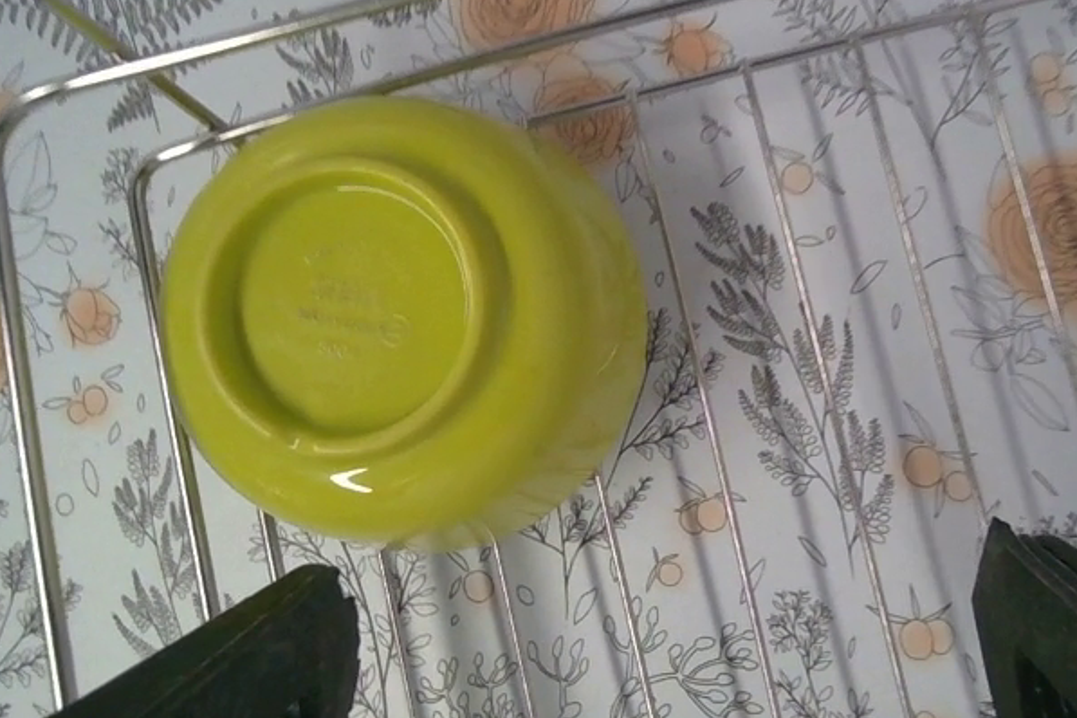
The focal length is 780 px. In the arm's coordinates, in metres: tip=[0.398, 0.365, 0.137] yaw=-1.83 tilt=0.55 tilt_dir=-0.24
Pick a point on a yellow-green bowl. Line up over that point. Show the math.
Yellow-green bowl: pixel (403, 294)
Spot straight below the gripper: (675, 497)
Error right in the image ≈ -0.052 m
Error up in the image ≈ 0.046 m
Image right, in the arm's axes = (cos(yaw), sin(yaw)) = (cos(-1.83), sin(-1.83)) = (-0.256, -0.967)
Image up, in the arm's axes = (-sin(yaw), cos(yaw)) = (0.967, -0.256)
Move = error right × image right + error up × image up = -0.052 × (-0.256, -0.967) + 0.046 × (0.967, -0.256) = (0.058, 0.039) m
Target = tip + move = (0.398, 0.365) + (0.058, 0.039) = (0.456, 0.404) m
Distance to move = √(0.058² + 0.039²) = 0.070 m
Lined up already (within 0.02 m)? 0.070 ≥ 0.02, so no
